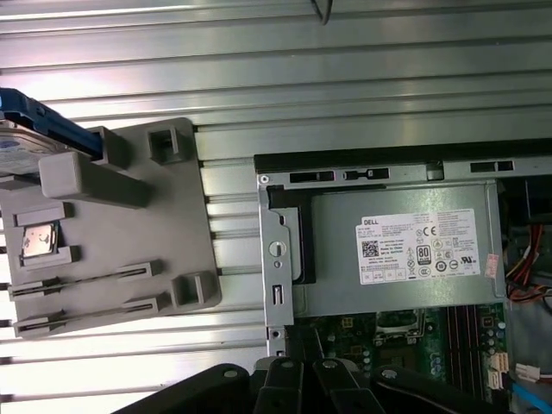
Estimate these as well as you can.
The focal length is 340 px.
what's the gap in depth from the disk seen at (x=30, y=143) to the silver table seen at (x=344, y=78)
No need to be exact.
Around 119 mm
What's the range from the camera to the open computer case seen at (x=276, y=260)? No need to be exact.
Around 200 mm
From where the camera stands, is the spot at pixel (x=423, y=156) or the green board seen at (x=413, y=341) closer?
The spot at pixel (x=423, y=156)
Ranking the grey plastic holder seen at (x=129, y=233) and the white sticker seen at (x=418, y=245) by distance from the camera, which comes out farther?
The grey plastic holder
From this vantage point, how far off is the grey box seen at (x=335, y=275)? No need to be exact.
Around 215 mm
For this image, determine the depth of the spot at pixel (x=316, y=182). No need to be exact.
Around 208 mm
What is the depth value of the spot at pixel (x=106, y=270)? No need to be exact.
Around 363 mm
